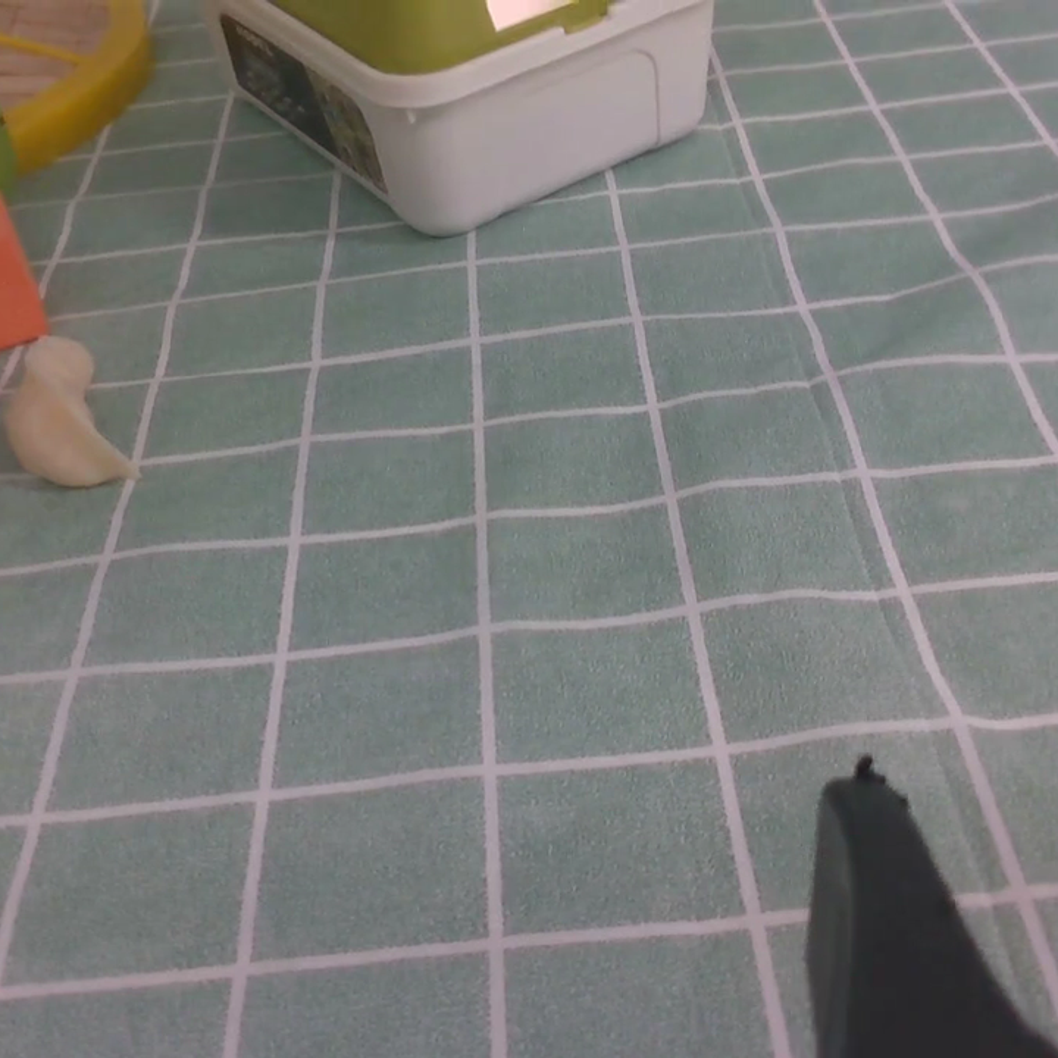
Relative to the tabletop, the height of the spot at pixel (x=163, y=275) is 0.0 centimetres.
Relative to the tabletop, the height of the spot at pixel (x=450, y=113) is 4.5 centimetres.
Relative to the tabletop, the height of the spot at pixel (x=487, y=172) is 2.1 centimetres.
